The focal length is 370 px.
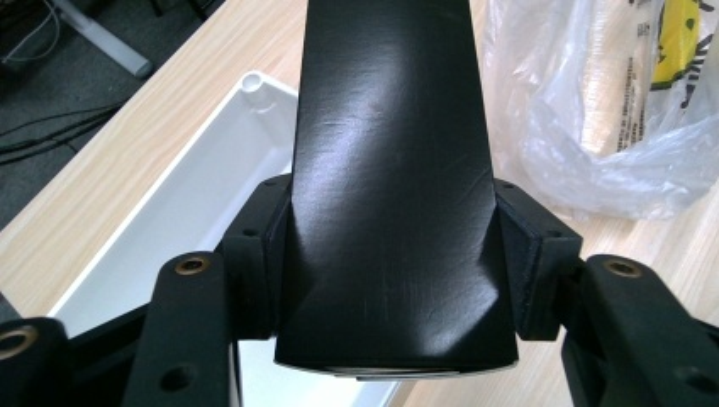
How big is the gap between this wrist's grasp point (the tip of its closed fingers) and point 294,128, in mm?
223

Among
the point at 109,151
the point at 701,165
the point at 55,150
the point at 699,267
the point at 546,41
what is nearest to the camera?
the point at 701,165

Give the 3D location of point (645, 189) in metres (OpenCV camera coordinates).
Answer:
(0.187, -0.009, 0.236)

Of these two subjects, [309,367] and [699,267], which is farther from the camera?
[699,267]

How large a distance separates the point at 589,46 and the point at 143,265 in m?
0.424

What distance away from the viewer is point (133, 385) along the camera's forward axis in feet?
0.158

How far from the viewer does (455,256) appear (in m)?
0.091

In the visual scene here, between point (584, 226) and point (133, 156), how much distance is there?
1.359ft

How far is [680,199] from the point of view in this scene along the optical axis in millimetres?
237

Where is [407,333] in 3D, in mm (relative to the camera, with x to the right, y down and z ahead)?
(12, 30, 85)

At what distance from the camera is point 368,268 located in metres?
0.091

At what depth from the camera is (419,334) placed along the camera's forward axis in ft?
0.278

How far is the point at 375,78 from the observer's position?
11.6 centimetres

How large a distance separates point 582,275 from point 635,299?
11mm

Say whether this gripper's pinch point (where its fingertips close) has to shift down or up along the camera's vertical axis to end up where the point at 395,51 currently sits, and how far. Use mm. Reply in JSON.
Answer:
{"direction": "up", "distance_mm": 56}

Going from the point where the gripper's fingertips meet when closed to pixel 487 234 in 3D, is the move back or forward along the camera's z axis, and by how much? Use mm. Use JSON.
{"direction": "back", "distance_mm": 20}

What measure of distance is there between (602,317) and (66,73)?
1.699 m

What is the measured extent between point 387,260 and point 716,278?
30.2 cm

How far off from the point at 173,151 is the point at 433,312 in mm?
347

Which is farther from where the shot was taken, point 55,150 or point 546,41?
point 55,150

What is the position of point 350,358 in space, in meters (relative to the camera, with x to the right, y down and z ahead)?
(-0.002, 0.036, 0.083)

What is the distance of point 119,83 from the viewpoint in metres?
1.244

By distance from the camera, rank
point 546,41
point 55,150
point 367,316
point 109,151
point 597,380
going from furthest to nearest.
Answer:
point 55,150 → point 109,151 → point 546,41 → point 367,316 → point 597,380

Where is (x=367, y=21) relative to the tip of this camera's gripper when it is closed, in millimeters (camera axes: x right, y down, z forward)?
(-7, -70, 16)

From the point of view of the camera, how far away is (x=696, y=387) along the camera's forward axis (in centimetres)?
5.0

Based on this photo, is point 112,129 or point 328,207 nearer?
point 328,207

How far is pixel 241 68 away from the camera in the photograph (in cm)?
38.5
